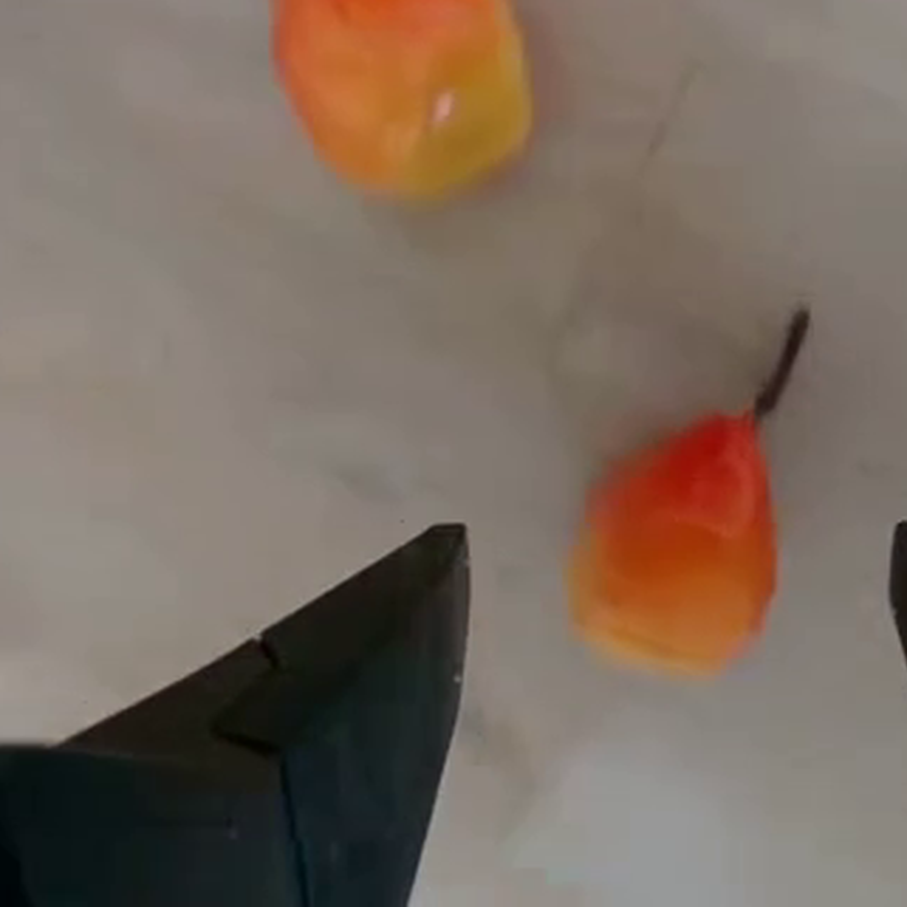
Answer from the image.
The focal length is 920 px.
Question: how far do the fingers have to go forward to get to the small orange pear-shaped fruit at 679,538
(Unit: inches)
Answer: Approx. 0.5 inches.

